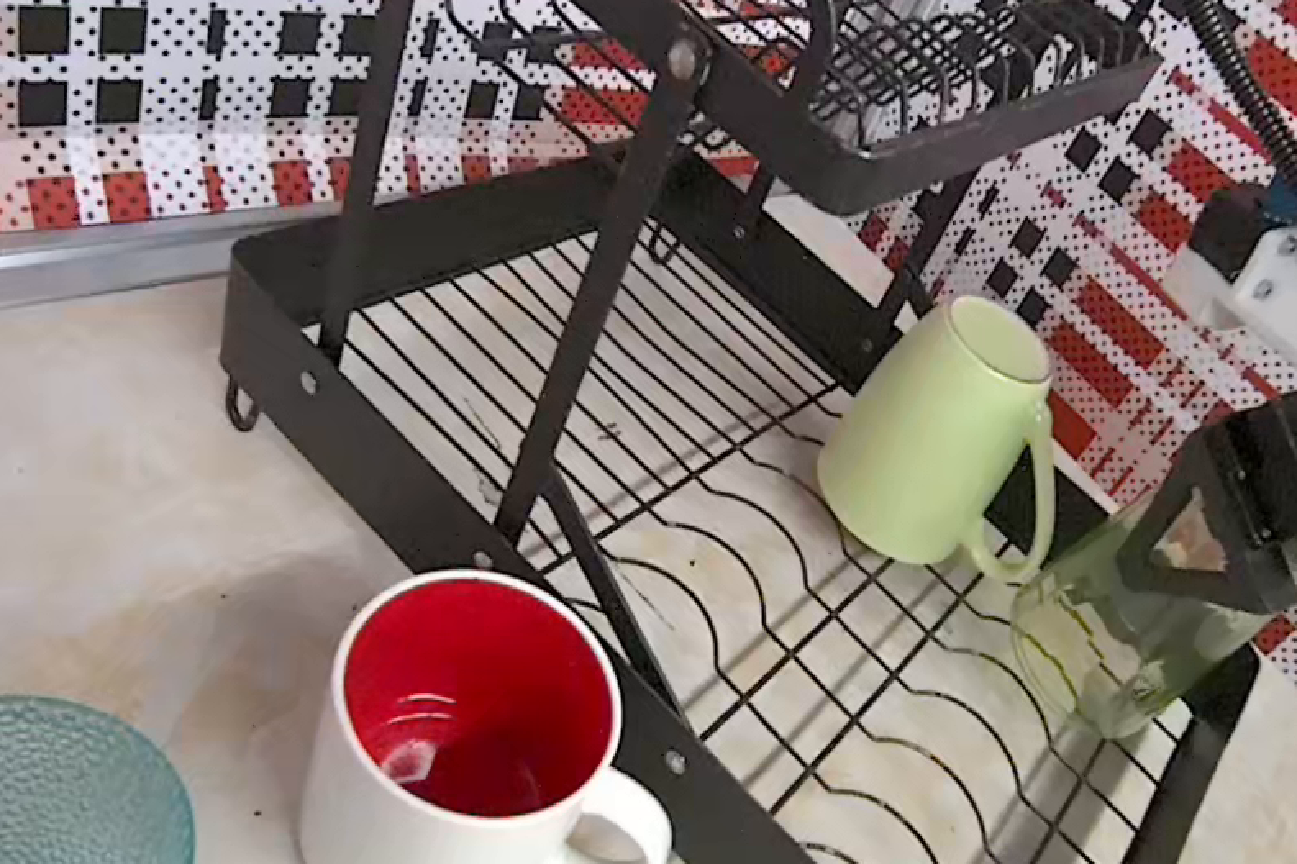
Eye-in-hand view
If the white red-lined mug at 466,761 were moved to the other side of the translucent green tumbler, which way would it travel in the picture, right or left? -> right
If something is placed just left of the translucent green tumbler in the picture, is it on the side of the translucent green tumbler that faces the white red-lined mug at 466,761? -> yes
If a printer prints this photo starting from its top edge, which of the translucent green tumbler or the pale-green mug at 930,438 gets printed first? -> the pale-green mug
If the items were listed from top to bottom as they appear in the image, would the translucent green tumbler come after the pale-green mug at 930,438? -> yes
